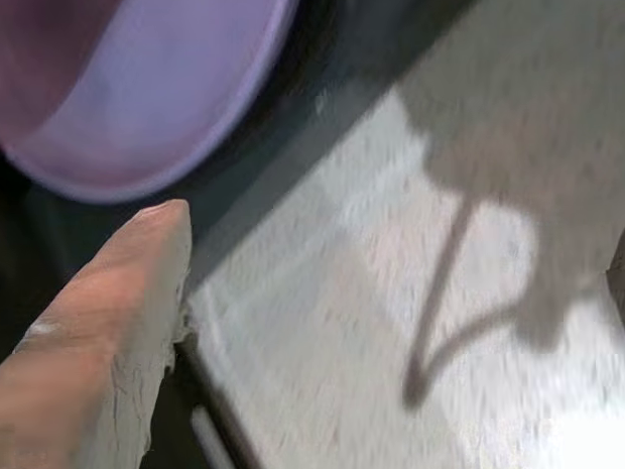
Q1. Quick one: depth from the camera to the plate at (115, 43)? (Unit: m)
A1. Approximately 0.24m

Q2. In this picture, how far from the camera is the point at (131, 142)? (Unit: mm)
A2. Approximately 246mm

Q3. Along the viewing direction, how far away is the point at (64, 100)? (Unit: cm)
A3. Approximately 26cm

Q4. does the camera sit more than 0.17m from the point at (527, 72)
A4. Yes

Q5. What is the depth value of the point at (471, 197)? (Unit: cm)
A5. Approximately 24cm

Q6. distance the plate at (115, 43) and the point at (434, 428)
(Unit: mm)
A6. Approximately 196mm

